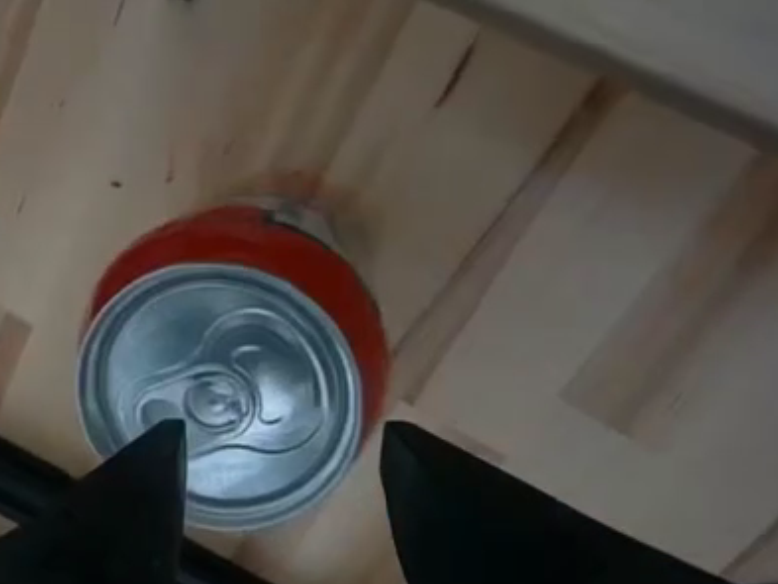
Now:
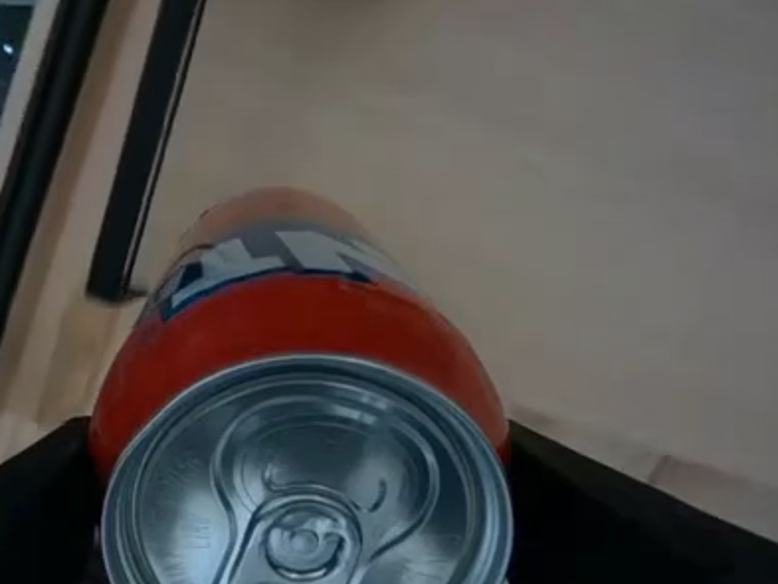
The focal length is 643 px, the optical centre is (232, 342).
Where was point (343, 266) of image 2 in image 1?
moved
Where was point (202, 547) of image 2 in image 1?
moved
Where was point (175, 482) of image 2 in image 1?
moved
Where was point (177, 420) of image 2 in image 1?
moved
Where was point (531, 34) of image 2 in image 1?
out of view
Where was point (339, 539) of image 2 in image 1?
moved
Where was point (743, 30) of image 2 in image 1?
out of view
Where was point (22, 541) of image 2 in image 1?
on the gripper
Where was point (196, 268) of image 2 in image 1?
moved
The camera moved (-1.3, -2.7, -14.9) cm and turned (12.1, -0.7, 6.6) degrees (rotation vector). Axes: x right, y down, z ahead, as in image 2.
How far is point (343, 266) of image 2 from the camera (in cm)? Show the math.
In image 1: it moved, so can't triangulate
Depth by eye ~ 10.1 cm
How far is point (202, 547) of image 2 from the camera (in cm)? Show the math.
In image 1: it moved, so can't triangulate
Depth by eye ~ 9.4 cm
